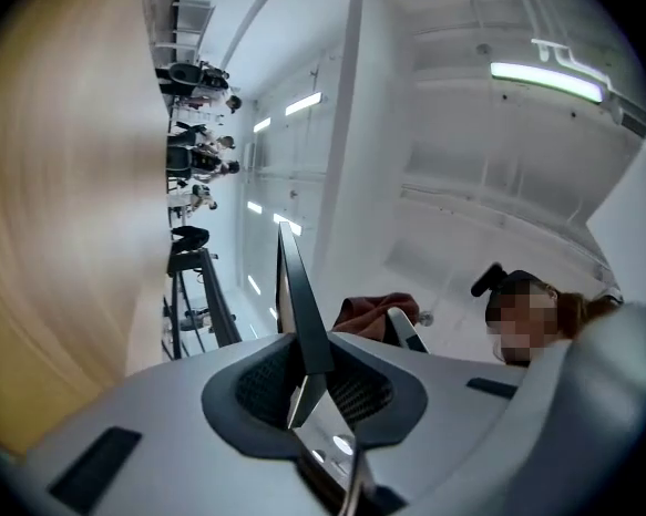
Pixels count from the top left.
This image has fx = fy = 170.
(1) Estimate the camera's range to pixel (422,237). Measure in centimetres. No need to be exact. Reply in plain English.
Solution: The camera sees pixel (422,237) at a depth of 236 cm.
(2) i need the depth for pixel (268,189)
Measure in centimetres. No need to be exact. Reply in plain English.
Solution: Pixel (268,189) sits 539 cm from the camera.
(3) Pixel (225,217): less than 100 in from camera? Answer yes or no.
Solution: No
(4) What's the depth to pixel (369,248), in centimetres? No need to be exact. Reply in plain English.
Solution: Looking through the camera, pixel (369,248) is about 253 cm away.
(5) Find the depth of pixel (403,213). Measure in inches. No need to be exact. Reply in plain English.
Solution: The range from the camera to pixel (403,213) is 99 in.
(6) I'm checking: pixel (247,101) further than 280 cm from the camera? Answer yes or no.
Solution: Yes
